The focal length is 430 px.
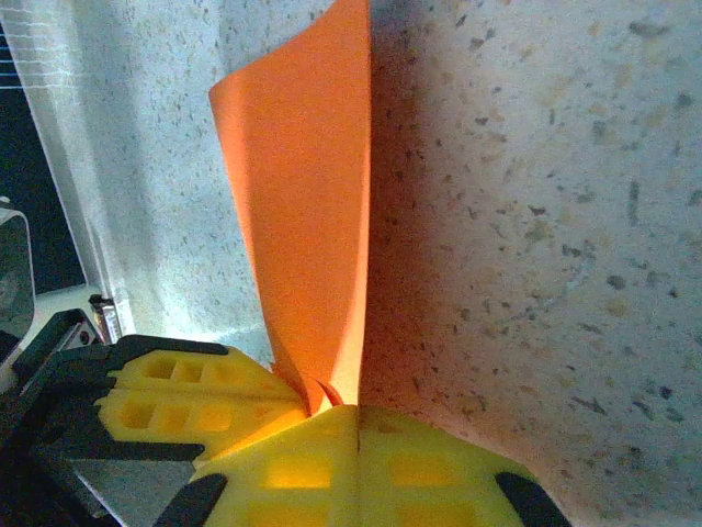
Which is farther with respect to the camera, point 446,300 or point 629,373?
point 446,300

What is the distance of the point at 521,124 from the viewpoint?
0.223 ft

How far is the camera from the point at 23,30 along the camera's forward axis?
0.441 metres

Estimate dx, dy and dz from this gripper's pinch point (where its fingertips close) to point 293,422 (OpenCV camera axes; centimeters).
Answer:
(-2.1, 1.7, 5.0)

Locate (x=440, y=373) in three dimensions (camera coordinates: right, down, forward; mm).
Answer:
(20, 24, 98)

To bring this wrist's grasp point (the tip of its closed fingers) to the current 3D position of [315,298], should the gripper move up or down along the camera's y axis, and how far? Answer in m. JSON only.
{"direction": "up", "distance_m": 0.026}

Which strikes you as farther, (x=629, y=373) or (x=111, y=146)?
(x=111, y=146)

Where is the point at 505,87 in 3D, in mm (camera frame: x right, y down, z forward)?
(24, -29, 68)

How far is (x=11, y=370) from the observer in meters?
0.140

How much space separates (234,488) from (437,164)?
65 millimetres

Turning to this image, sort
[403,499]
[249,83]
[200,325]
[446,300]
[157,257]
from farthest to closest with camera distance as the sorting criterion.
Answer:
1. [157,257]
2. [200,325]
3. [249,83]
4. [446,300]
5. [403,499]

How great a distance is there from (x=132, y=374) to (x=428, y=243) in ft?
0.363

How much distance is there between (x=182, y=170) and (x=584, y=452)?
182 millimetres

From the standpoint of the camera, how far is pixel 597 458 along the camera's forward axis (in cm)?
7.4

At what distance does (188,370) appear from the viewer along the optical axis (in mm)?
151

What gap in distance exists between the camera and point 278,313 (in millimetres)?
144

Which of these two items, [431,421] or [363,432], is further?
[431,421]

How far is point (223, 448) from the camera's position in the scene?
12.6 cm

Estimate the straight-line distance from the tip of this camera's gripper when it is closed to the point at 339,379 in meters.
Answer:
0.032

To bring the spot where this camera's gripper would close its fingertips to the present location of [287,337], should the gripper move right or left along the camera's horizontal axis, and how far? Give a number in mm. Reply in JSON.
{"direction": "left", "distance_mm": 23}

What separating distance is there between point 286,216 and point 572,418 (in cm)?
8.6

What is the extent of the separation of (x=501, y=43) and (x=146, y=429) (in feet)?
0.435

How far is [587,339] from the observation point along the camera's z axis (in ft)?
0.228

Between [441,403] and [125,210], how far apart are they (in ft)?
0.925

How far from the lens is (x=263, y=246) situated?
0.139 m

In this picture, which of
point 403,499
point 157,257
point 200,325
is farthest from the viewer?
point 157,257

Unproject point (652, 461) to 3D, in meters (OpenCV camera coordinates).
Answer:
(0.047, 0.030, 0.066)
